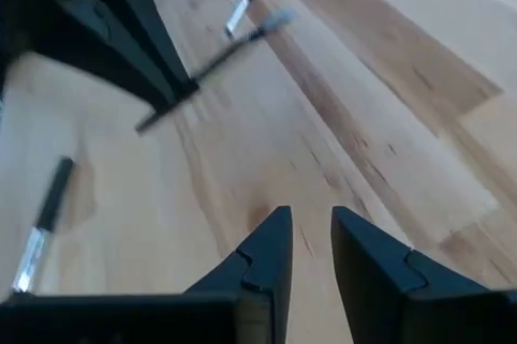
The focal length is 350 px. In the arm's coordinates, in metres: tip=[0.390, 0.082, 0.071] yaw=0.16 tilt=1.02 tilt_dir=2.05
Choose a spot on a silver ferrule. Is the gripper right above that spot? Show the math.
Silver ferrule: at (23, 283)
Spot straight below the gripper: (379, 276)
Error right in the image: about -0.250 m
Error up in the image: about 0.016 m, ignoring height (the point only appears below the landing spot because of the viewpoint)
Image right, in the arm's axes = (cos(yaw), sin(yaw)) = (cos(0.16), sin(0.16)) = (0.987, 0.159)
Image up, in the arm's axes = (-sin(yaw), cos(yaw)) = (-0.159, 0.987)
Move = error right * image right + error up * image up = -0.250 * (0.987, 0.159) + 0.016 * (-0.159, 0.987) = (-0.249, -0.024) m
Goal = tip + move = (0.390, 0.082) + (-0.249, -0.024) = (0.141, 0.058) m
Distance to move = sqrt((-0.249)^2 + (-0.024)^2) = 0.250 m
Lined up (within 0.02 m)? 0.250 >= 0.02, so no
